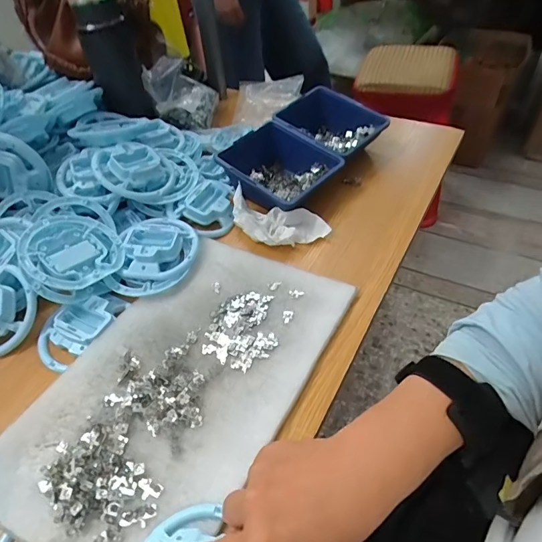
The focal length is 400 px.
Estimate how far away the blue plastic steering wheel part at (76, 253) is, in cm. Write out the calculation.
Edge pixels: (16, 252), (124, 252)
Physical span ≈ 12.2 cm
Span in pixels = 124 − 16 = 108 px
Depth = focal length × physical span / span in pixels = 400 × 12.2 / 108 = 45.2 cm
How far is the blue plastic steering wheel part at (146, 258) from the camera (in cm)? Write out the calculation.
Edge pixels: (104, 282), (198, 235)
Physical span ≈ 12.5 cm
Span in pixels = √((198 − 104)² + (282 − 235)²) = 105 px
Depth = focal length × physical span / span in pixels = 400 × 12.5 / 105 = 47.6 cm
